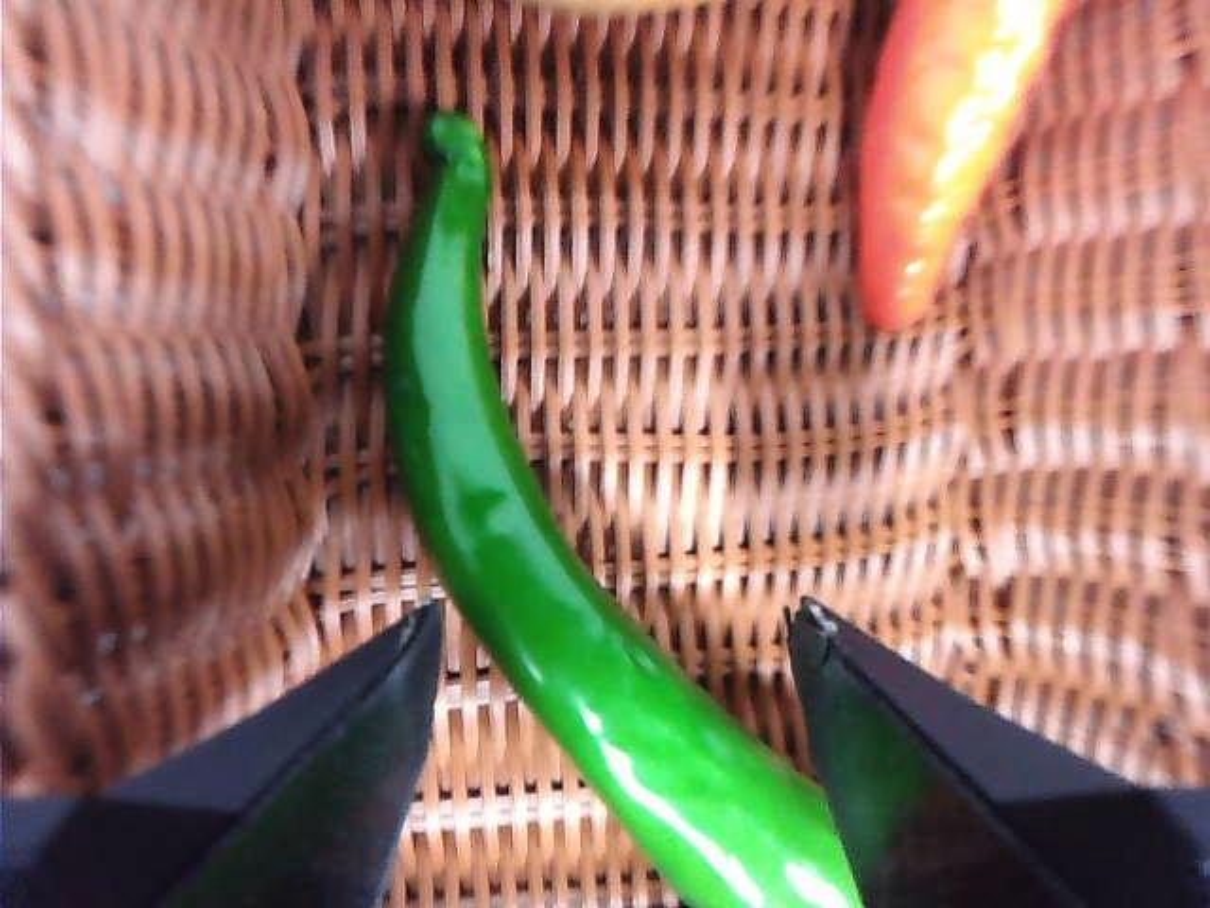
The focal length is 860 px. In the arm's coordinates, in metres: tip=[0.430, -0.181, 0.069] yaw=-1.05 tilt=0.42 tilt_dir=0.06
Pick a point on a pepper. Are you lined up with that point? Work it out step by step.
Pepper: at (522, 585)
Going straight down, the gripper lands at: (608, 642)
Gap right in the picture ~ -0.013 m
Gap up in the picture ~ 0.009 m
Picture right, in the arm's axes = (cos(yaw), sin(yaw)) = (cos(-1.05), sin(-1.05)) = (0.498, -0.867)
Picture up, in the arm's axes = (-sin(yaw), cos(yaw)) = (0.867, 0.498)
Move = gap right * picture right + gap up * picture up = -0.013 * (0.498, -0.867) + 0.009 * (0.867, 0.498) = (0.001, 0.016) m
New position = tip + move = (0.430, -0.181) + (0.001, 0.016) = (0.431, -0.165) m
Distance to move = sqrt(0.001**2 + 0.016**2) = 0.016 m
Lined up (within 0.02 m)? 0.016 < 0.02, so yes
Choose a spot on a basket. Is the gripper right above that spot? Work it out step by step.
Basket: at (1137, 490)
Going straight down, the gripper lands at: (608, 642)
Gap right in the picture ~ 0.100 m
Gap up in the picture ~ 0.023 m
Picture right, in the arm's axes = (cos(yaw), sin(yaw)) = (cos(-1.05), sin(-1.05)) = (0.498, -0.867)
Picture up, in the arm's axes = (-sin(yaw), cos(yaw)) = (0.867, 0.498)
Move = gap right * picture right + gap up * picture up = 0.100 * (0.498, -0.867) + 0.023 * (0.867, 0.498) = (0.070, -0.075) m
New position = tip + move = (0.430, -0.181) + (0.070, -0.075) = (0.500, -0.256) m
Distance to move = sqrt(0.070**2 + (-0.075)**2) = 0.103 m
Lined up (within 0.02 m)? 0.103 >= 0.02, so no
